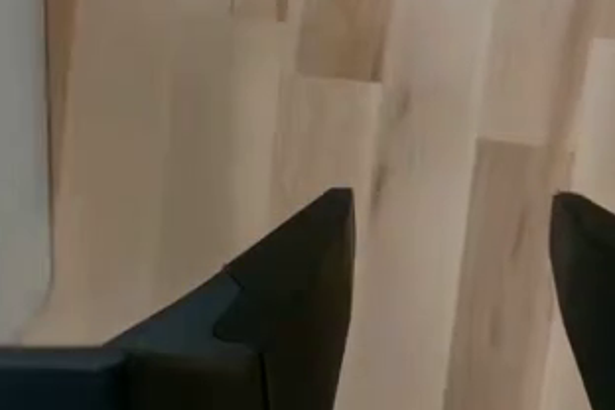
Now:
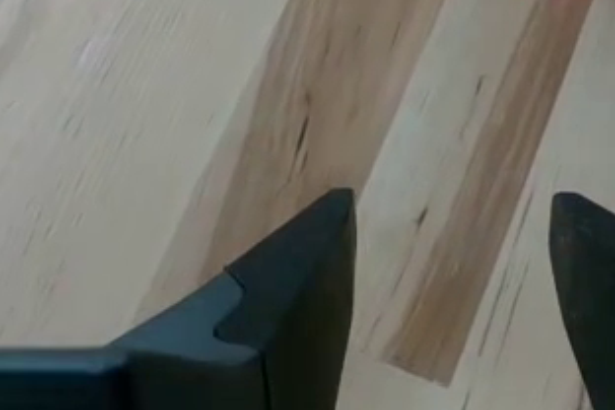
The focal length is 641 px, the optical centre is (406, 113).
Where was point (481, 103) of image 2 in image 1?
out of view
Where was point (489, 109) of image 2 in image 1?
out of view
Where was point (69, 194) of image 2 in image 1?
out of view
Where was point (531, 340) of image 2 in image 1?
out of view
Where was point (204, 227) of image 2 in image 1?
out of view
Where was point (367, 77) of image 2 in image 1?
out of view
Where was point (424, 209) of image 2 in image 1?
out of view
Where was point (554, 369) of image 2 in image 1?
out of view
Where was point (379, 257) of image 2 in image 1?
out of view
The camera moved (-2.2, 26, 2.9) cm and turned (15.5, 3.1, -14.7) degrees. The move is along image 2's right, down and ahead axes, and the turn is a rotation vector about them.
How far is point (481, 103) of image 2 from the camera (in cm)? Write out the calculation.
Match in image 1: out of view, so can't triangulate
Depth ≈ 20.3 cm
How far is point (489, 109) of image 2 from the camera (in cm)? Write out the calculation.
Match in image 1: out of view, so can't triangulate
Depth ≈ 20.3 cm
